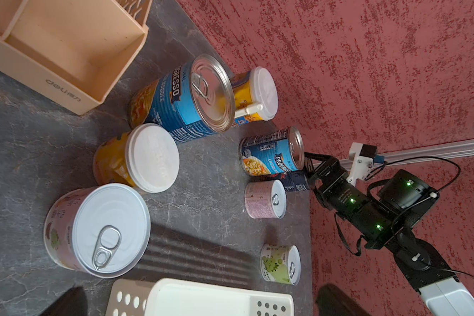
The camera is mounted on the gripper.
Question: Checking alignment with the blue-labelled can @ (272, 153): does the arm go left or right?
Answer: Right

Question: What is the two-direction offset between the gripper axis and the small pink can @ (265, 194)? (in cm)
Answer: 12.9 cm right; 19.0 cm down

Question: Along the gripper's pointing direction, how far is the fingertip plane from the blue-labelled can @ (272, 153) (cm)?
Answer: Approx. 37.3 cm

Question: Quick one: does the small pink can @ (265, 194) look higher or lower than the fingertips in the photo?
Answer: Higher

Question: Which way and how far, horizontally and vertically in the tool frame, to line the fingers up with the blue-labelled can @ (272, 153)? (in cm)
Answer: 14.1 cm right; 11.5 cm down

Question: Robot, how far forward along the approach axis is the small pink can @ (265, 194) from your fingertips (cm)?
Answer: Approx. 34.6 cm

